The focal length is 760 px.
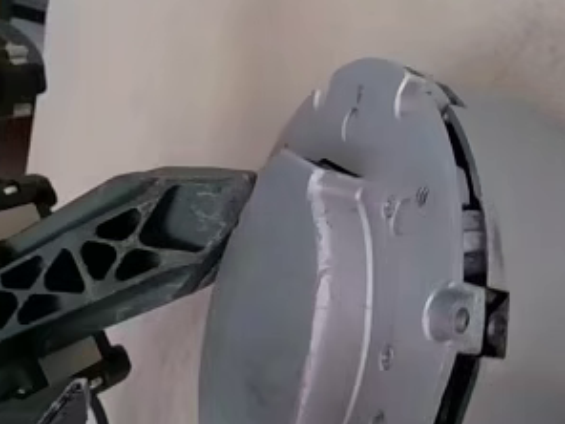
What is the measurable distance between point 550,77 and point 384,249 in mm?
48

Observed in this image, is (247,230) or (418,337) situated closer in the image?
(418,337)

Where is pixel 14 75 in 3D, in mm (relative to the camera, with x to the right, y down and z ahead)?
(-68, -35, 193)

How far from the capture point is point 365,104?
104mm

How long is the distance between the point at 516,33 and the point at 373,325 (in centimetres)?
6.6

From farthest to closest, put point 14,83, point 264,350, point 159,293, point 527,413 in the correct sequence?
point 14,83 → point 159,293 → point 264,350 → point 527,413

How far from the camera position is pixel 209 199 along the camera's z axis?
0.438 ft

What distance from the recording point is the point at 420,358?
0.08m

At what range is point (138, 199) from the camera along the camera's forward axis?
5.29 inches

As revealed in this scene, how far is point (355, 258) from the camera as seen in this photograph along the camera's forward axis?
0.317ft

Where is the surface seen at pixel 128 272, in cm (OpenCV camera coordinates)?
(-2.9, 1.1, 14.2)

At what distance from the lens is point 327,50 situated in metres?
0.19

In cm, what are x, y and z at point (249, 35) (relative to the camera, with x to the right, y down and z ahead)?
(-1.0, -5.3, 23.6)

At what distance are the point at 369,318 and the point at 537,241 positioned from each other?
21 mm

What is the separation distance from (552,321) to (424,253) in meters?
0.02

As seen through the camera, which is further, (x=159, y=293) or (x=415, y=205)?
(x=159, y=293)

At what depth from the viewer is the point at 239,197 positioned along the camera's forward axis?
13.2 centimetres

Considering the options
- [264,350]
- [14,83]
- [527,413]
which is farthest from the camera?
[14,83]

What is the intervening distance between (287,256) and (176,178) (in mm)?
36

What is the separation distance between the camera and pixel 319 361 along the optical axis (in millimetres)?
92

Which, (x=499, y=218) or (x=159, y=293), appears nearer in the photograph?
(x=499, y=218)

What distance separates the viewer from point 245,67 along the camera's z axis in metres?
0.23

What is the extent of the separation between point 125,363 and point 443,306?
10.4cm
